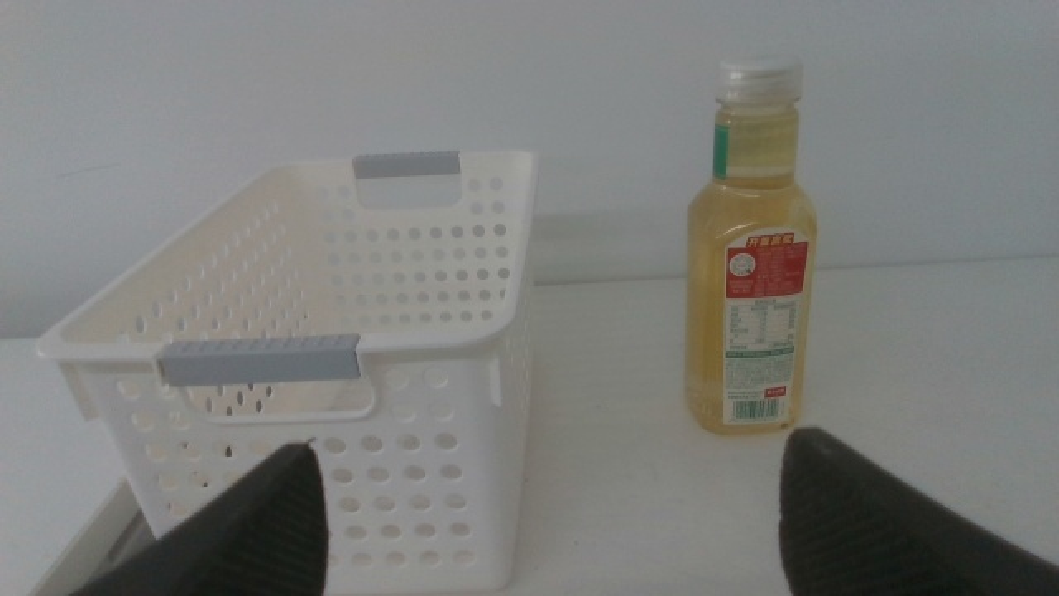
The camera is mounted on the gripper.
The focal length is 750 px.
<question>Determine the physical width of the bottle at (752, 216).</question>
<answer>It's about 61 millimetres across.</answer>
